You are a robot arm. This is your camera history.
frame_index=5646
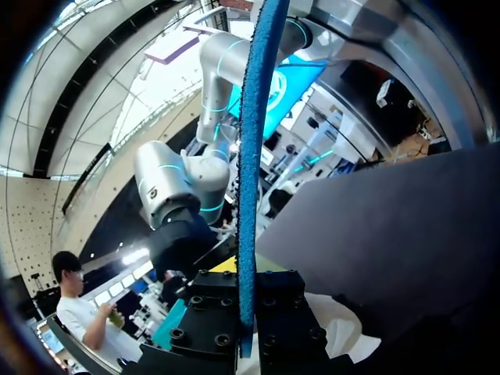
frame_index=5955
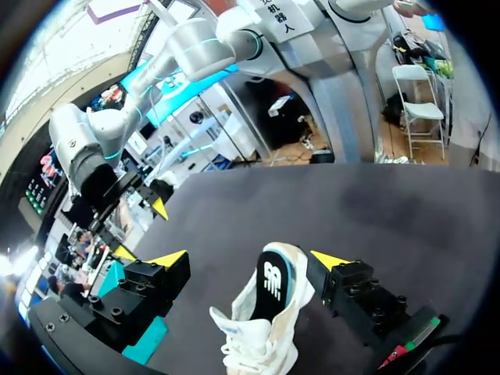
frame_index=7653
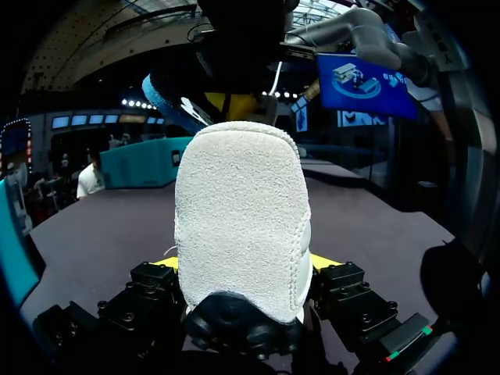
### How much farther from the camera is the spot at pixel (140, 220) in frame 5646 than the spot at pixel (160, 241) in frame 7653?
15.6 feet

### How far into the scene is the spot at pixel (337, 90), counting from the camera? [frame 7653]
3.9 feet

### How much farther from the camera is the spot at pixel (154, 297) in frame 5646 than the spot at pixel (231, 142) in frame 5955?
6.2 feet

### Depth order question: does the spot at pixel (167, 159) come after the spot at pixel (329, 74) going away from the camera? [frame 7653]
nope

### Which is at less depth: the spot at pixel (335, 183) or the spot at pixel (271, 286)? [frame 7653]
the spot at pixel (271, 286)

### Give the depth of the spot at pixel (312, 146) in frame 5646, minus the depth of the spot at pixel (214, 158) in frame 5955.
-3.4 feet

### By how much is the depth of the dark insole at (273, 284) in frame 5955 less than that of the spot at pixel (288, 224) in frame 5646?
1.6 feet

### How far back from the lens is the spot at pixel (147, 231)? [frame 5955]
2.7 feet

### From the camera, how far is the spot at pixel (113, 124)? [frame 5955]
0.9 feet

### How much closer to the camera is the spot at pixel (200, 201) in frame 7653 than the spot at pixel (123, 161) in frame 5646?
14.0 feet

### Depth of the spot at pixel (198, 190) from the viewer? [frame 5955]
2.7 feet

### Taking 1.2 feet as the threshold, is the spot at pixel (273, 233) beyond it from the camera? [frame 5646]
yep

